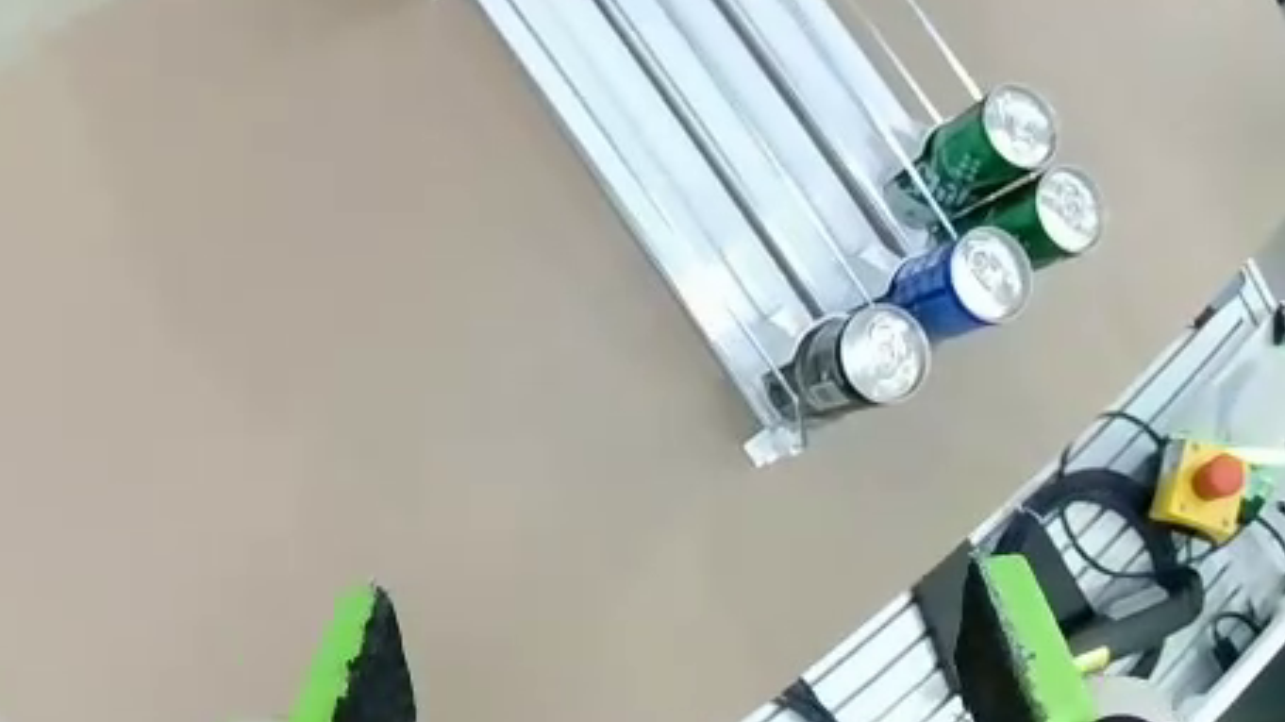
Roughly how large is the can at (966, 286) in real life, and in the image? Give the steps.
Physical size ≈ 7.0 cm
Endpoints: (914, 314), (1025, 256)
Size in pixels = sqrt((1025 - 914)^2 + (314 - 256)^2) = 125 px
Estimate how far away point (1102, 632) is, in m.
0.77
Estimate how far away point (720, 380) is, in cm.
63.2
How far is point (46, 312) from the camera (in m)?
0.56
